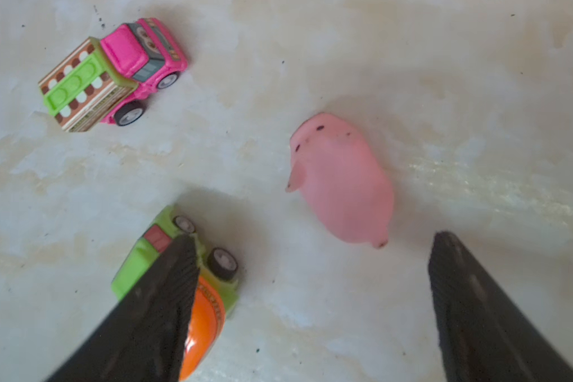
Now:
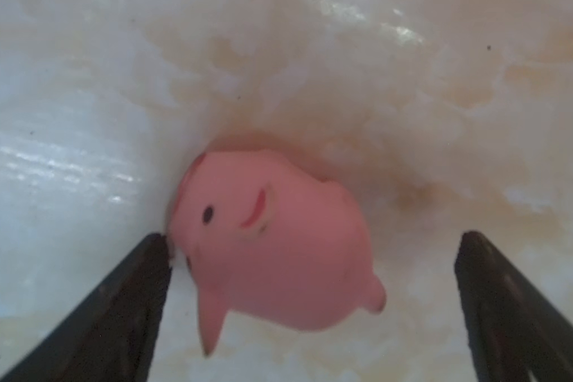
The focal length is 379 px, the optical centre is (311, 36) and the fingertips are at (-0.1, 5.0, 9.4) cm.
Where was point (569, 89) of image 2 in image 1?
out of view
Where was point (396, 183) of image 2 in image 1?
[570, 227]
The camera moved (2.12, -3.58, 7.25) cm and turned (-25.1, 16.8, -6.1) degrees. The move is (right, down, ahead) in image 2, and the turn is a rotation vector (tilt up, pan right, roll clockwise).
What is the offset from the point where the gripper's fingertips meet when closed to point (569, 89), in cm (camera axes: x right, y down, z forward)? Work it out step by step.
Same point in image 1: out of view, so can't triangulate
Estimated depth ≈ 10.6 cm
Right of the camera = (x - centre x) * depth / focal length = (569 - 311) * 10.6 / 379 = 7.2 cm
Down from the camera = (y - centre y) * depth / focal length = (89 - 36) * 10.6 / 379 = 1.5 cm
Offset = (right, down, depth) - fingertips = (7.2, 1.5, 10.6) - (-0.1, 5.0, 9.4) = (7.3, -3.5, 1.2) cm
Between the fingers? no
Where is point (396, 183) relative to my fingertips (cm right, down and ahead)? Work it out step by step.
Same point in image 1: (570, 227)
Lens distortion: small
With the camera's turn undone = (570, 227) rotated by (25.1, -16.8, 6.1) degrees = (404, 50)
Disparity in y = 50 - 183 = -133 px
Pixels from centre = 50 - 36 = 14 px
Depth = (focal length * move down - pixels from centre * move ahead) / disparity = (379 * (-3.58) - 14 * 7.25) / (-133) = (-1356.82 - 101.5) / (-133) = -1458.32 / (-133) = 11.0 cm
Right of the camera ≈ 2.5 cm
Down from the camera ≈ 4.0 cm
Offset = (right, down, depth) - fingertips = (2.5, 4.0, 11.0) - (-0.1, 5.0, 9.4) = (2.6, -1.0, 1.6) cm
Between the fingers? no
